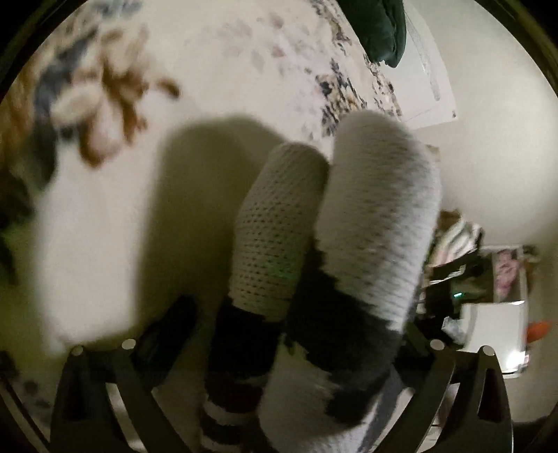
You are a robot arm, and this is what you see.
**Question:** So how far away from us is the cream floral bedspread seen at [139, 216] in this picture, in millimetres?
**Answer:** The cream floral bedspread seen at [139, 216] sits 93 millimetres from the camera.

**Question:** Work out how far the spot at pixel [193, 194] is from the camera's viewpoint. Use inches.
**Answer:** Along the camera's viewing axis, the spot at pixel [193, 194] is 4.5 inches out.

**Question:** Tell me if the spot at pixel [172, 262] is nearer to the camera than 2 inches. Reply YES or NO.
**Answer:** NO

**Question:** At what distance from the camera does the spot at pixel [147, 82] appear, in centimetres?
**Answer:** From the lens, the spot at pixel [147, 82] is about 7.2 centimetres away.

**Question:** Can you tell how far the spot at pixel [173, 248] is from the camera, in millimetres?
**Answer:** In camera coordinates, the spot at pixel [173, 248] has a depth of 108 millimetres.

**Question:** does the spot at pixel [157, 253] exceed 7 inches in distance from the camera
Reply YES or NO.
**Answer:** NO

